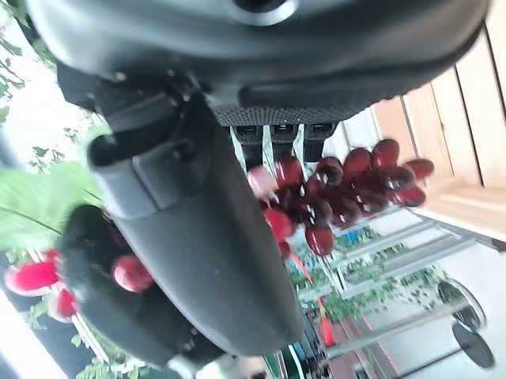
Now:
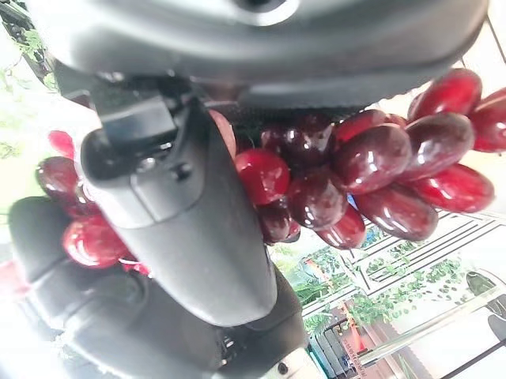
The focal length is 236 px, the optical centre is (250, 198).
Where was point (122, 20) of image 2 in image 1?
on the gripper
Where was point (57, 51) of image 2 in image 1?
on the gripper
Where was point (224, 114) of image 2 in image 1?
on the gripper
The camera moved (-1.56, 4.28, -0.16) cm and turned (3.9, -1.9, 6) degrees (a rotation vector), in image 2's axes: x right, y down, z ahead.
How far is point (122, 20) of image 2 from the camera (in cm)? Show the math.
In image 1: it moves with the camera, so can't triangulate
Estimated depth: about 3.9 cm
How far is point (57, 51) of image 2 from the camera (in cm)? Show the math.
In image 1: it moves with the camera, so can't triangulate
Estimated depth: about 4.4 cm
